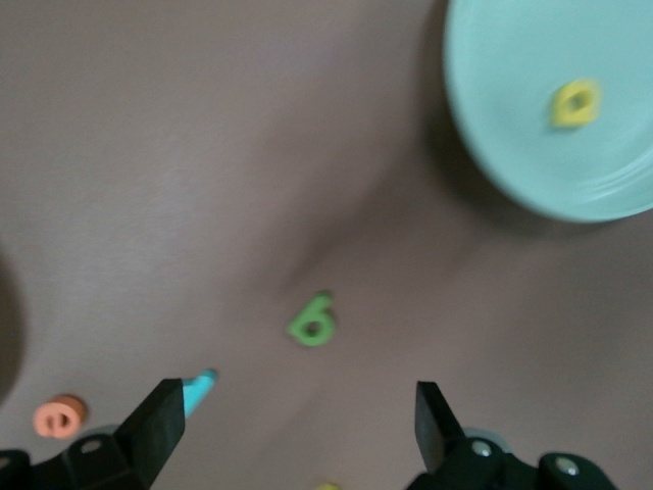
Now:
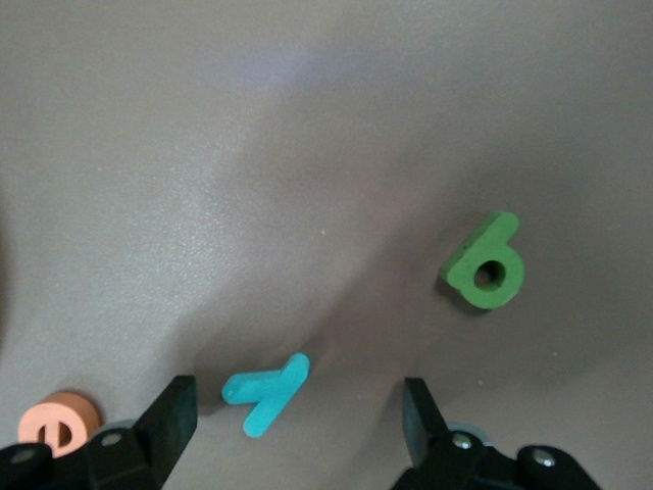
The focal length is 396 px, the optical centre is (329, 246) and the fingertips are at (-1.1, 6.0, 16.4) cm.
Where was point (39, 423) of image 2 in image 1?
[50, 414]
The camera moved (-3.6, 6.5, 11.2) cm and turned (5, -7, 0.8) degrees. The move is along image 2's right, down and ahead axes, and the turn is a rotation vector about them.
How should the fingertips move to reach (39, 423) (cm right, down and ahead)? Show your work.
Match in image 1: (50, 414)
Lens distortion: small
Corrected for the turn = (50, 414) rotated by (-5, 7, -0.8) degrees = (110, 445)
Disparity in x = 110 − 39 = 71 px
Pixels from centre = 110 − 329 = -219 px
Depth = (focal length × move right − pixels from centre × move ahead) ÷ disparity = (396 × (-3.6) − (-219) × 11.2) ÷ 71 = (-1425.6 − (-2452.8)) ÷ 71 = 1027.2 ÷ 71 = 14.5 cm
Right of the camera ≈ -10.8 cm
Down from the camera ≈ 6.5 cm
Offset = (right, down, depth) − fingertips = (-10.8, 6.5, 14.5) − (-1.1, 6.0, 16.4) = (-9.7, 0.5, -1.9) cm
Would closing now pinch that exact spot? no
